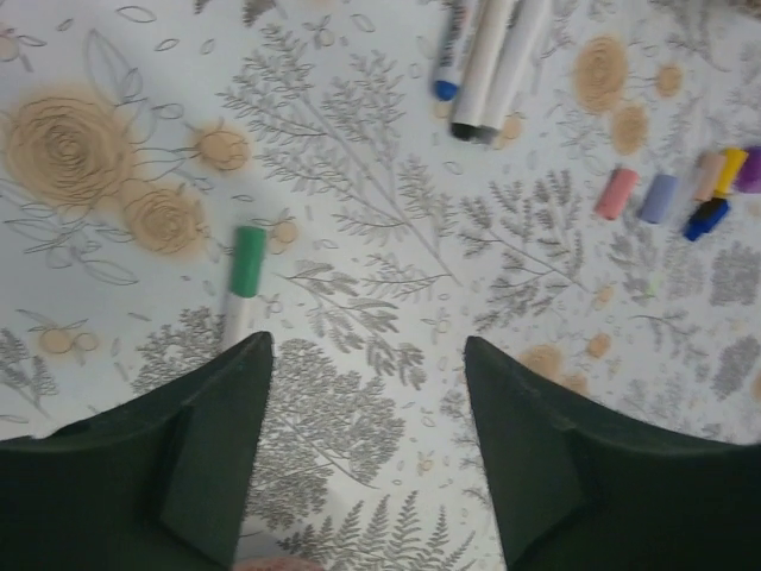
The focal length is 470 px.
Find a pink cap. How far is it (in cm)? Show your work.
Location: (614, 199)
Edges: (605, 216), (628, 169)
Apparent size = √((628 − 605)² + (216 − 169)²) = 52 px
Physical size ≈ 3.0 cm
Depth = focal length × physical size / apparent size = 470 × 3.0 / 52 = 27.1 cm
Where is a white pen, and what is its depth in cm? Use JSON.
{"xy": [471, 94], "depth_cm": 22.1}
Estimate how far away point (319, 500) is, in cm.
26.9
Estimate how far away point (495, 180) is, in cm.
25.2
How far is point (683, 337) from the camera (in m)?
0.359
